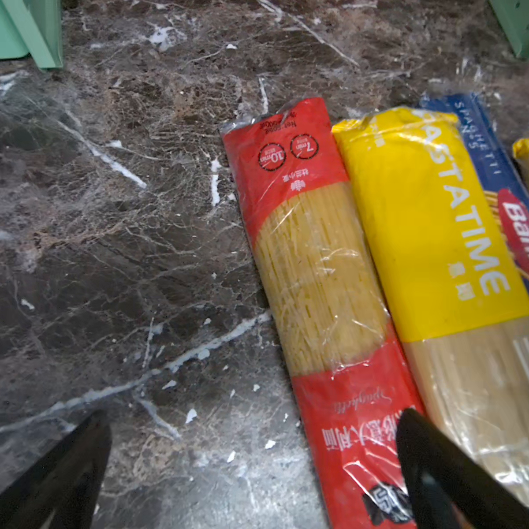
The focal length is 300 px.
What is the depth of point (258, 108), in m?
0.267
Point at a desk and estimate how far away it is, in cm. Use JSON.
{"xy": [20, 274], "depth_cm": 19.9}
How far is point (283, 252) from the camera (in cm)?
20.4
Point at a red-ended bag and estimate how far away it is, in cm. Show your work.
Position in the image: (317, 283)
Edges: (279, 337), (386, 306)
Apparent span = sqrt((386 - 279)^2 + (337 - 306)^2) = 111 px
Real span ≈ 7.4 cm
Distance = focal length * real span / apparent span = 300 * 7.4 / 111 = 20.0 cm
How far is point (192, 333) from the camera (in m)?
0.207
